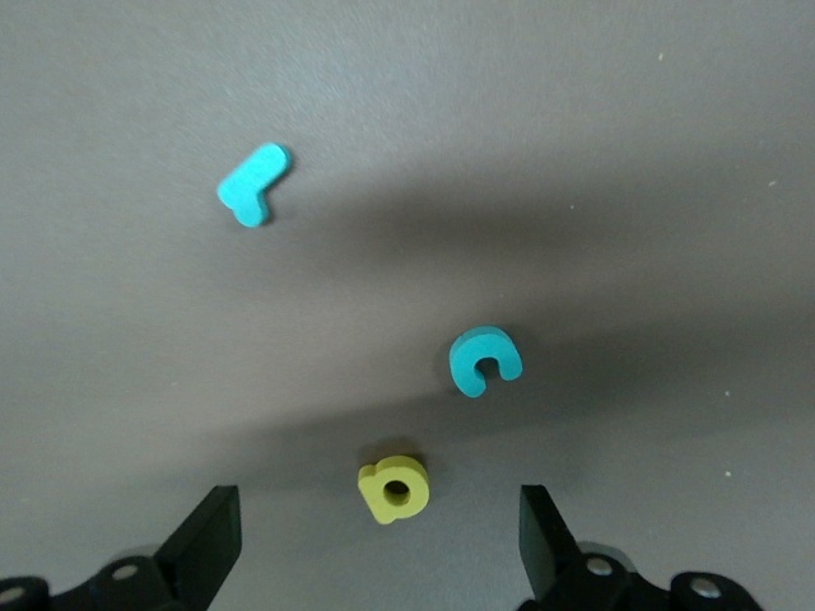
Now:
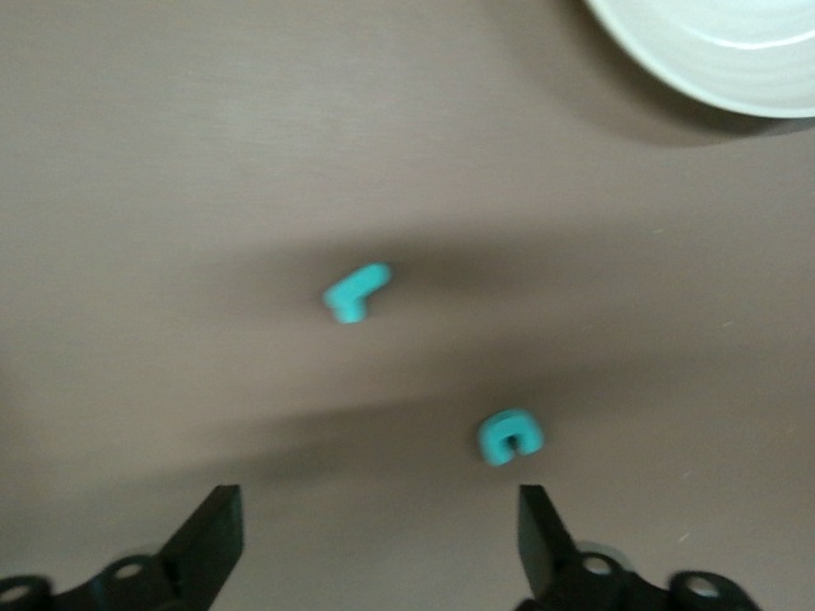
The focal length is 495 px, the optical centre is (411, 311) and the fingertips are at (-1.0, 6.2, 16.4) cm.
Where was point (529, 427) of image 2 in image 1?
[508, 345]
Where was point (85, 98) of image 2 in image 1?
out of view
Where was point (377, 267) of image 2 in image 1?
[273, 147]
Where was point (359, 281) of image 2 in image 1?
[255, 167]
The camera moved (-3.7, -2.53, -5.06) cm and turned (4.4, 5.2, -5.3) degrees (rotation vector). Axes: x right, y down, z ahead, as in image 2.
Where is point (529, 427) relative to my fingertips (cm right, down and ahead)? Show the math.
In image 1: (508, 345)
Lens distortion: small
Corrected for the turn = (508, 345) rotated by (-4.4, -5.2, 5.3) degrees = (457, 389)
Disparity in x = 457 − 529 = -72 px
Pixels from centre = 457 − 411 = 46 px
Depth = (focal length × move right − pixels from centre × move ahead) / disparity = (495 × (-3.7) − 46 × (-5.06)) / (-72) = (-1831.5 − (-232.76)) / (-72) = -1598.74 / (-72) = 22.2 cm
Right of the camera = (x − centre x) × depth / focal length = (529 − 411) × 22.2 / 495 = 5.3 cm
Down from the camera = (y − centre y) × depth / focal length = (427 − 311) × 22.2 / 495 = 5.2 cm
Offset = (right, down, depth) − fingertips = (5.3, 5.2, 22.2) − (-1.0, 6.2, 16.4) = (6.3, -1.0, 5.8) cm
Would closing now pinch that exact spot? no
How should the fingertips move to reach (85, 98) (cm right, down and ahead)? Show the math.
In image 1: out of view, so can't triangulate
Depth by eye ≈ 18.5 cm
Right of the camera = (x − centre x) × depth / focal length = (85 − 411) × 18.5 / 495 = -12.2 cm
Down from the camera = (y − centre y) × depth / focal length = (98 − 311) × 18.5 / 495 = -8.0 cm
Offset = (right, down, depth) − fingertips = (-12.2, -8.0, 18.5) − (-1.0, 6.2, 16.4) = (-11.2, -14.2, 2.1) cm
Would closing now pinch that exact spot? no
